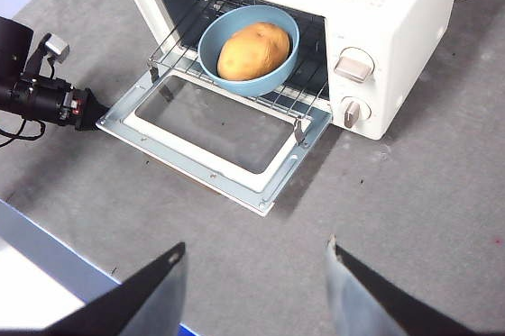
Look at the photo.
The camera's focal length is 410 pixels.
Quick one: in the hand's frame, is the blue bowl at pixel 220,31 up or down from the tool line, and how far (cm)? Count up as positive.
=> 5.6
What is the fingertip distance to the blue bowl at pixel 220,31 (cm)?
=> 42.0
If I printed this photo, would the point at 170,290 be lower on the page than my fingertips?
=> yes
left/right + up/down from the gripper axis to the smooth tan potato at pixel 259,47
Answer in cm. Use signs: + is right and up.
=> (0.3, 4.0)
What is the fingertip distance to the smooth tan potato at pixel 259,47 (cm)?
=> 36.6
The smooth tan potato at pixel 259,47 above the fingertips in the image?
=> yes
